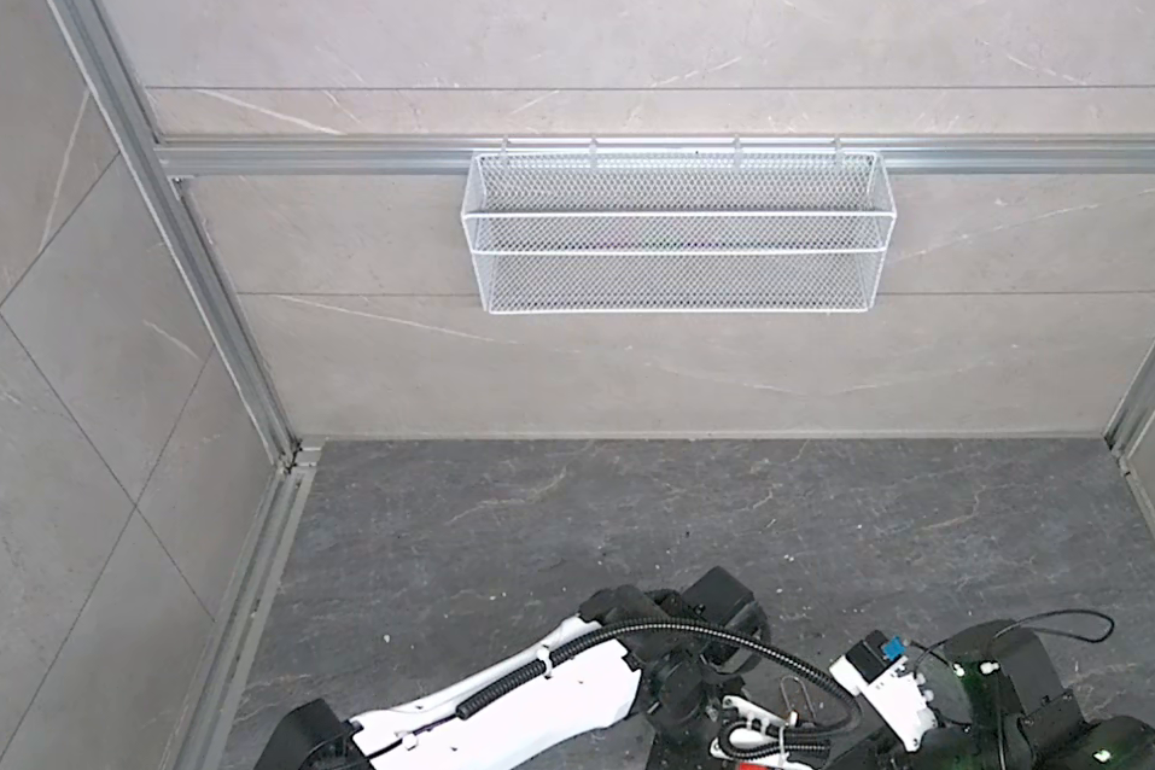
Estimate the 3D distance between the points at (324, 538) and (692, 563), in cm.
47.5
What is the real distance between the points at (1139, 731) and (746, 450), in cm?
71.9
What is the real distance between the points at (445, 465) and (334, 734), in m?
0.78
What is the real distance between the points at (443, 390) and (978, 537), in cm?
73.4
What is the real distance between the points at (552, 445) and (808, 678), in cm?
73.2
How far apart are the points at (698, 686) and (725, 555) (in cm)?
47.7
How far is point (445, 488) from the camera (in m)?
1.19
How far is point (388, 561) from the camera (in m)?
1.11
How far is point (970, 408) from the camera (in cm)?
124.3
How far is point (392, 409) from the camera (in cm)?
122.5
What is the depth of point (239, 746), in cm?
94.8
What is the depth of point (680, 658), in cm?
59.9
